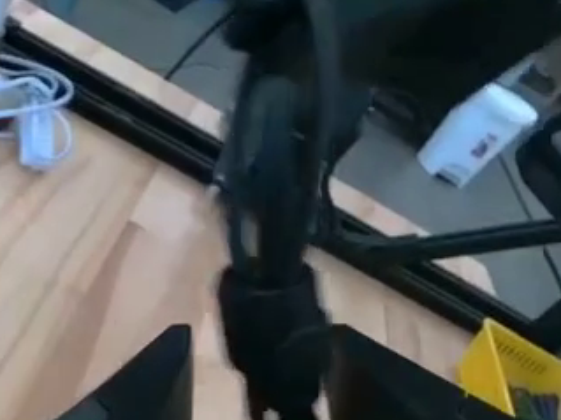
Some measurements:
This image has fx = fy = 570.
Q: How far from the camera would you say the surface at (357, 232) is?
A: 26.4 in
Q: What's the range from the camera to the surface at (338, 352)?
A: 3.7 in
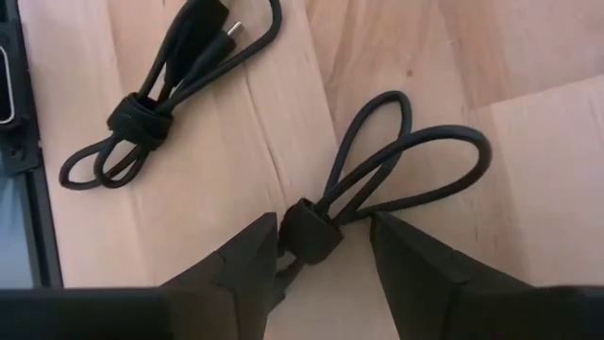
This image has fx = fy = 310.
Q: How far from the camera would you say the surface at (541, 86) is?
A: 3.8 in
Q: What's the range from the camera to the surface at (302, 262)?
A: 4.4 in
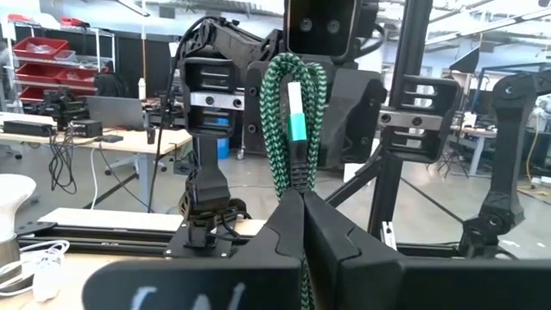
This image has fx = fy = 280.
Q: How far from the camera would you say the surface at (464, 197) is?
A: 136.7 in
Q: What's the range from the camera to the coil at (296, 111)?
A: 4.2 in
